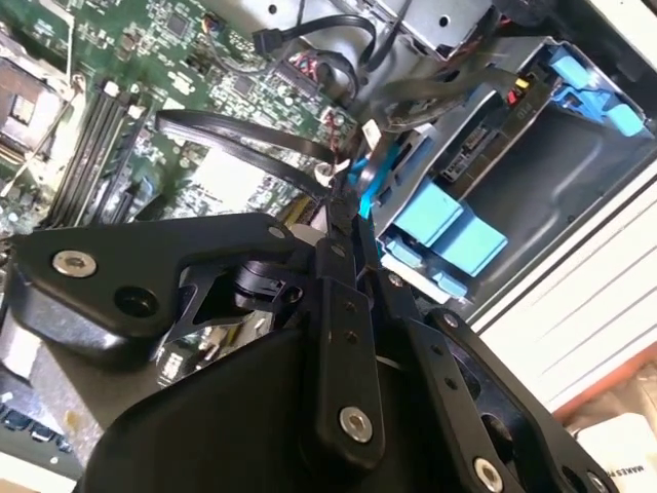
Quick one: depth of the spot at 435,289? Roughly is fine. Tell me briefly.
Somewhere near 0.21 meters.

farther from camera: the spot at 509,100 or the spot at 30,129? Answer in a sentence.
The spot at 30,129 sits farther back.

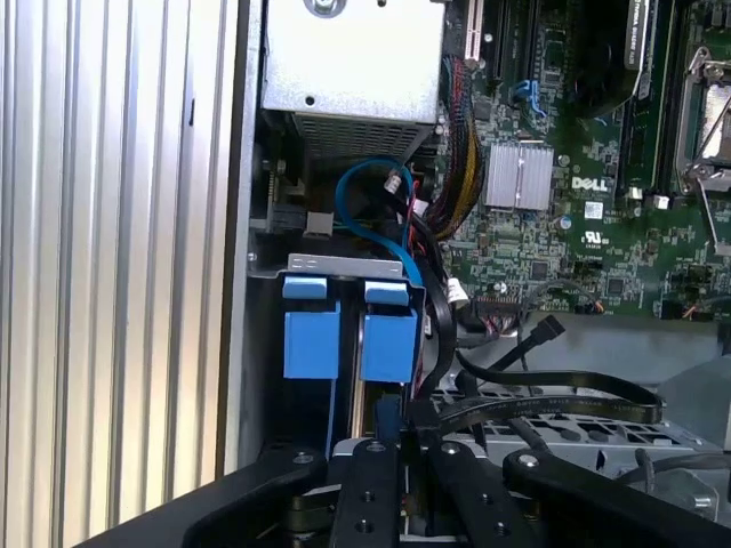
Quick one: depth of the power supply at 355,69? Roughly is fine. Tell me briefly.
Somewhere near 0.16 meters.

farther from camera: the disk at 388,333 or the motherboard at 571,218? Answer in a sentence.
The motherboard sits farther back.

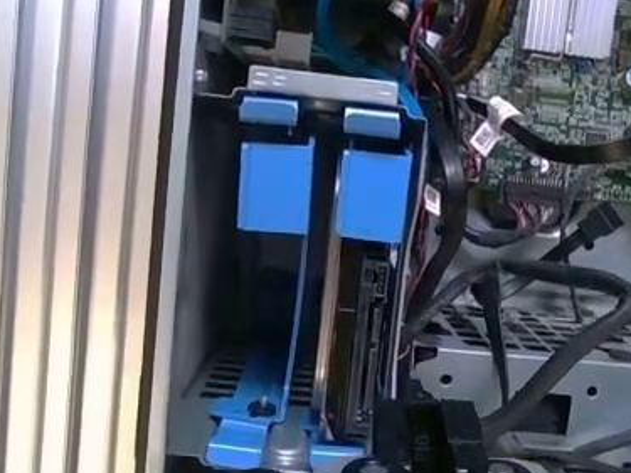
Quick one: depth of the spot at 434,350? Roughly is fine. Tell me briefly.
Somewhere near 0.26 meters.

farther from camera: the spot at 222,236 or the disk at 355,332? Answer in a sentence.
The spot at 222,236 sits farther back.

